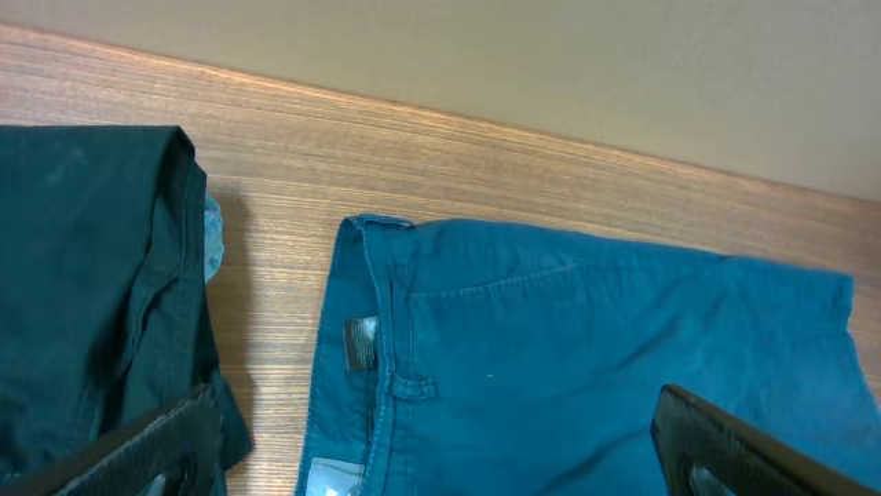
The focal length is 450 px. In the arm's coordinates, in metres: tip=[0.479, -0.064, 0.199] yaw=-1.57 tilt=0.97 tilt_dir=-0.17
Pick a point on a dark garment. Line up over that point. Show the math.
Dark garment: pixel (545, 323)
Going straight down, the gripper lands at: (354, 456)
Gap right in the image ~ 0.137 m
Gap up in the image ~ 0.098 m
Image right, in the arm's axes = (cos(yaw), sin(yaw)) = (cos(-1.57), sin(-1.57)) = (0.001, -1.000)
Image up, in the arm's axes = (-sin(yaw), cos(yaw)) = (1.000, 0.001)
Move = gap right * image right + gap up * image up = 0.137 * (0.001, -1.000) + 0.098 * (1.000, 0.001) = (0.098, -0.137) m
New position = tip + move = (0.479, -0.064) + (0.098, -0.137) = (0.577, -0.201) m
Length of the move = sqrt(0.098**2 + (-0.137)**2) = 0.168 m
Lined up to begin with (within 0.02 m)? 0.168 >= 0.02, so no
